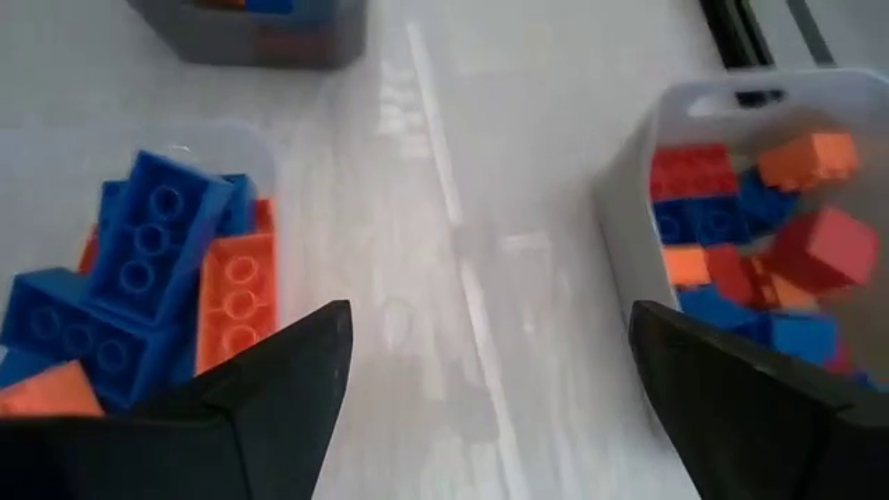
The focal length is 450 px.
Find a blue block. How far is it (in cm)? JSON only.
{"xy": [174, 199], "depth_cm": 18.2}
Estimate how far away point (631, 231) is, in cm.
24.1
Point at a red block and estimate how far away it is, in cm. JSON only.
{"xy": [825, 245], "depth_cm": 22.0}
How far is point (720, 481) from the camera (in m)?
0.077
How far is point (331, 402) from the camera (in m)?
0.093
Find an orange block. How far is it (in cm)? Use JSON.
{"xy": [684, 257], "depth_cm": 24.2}
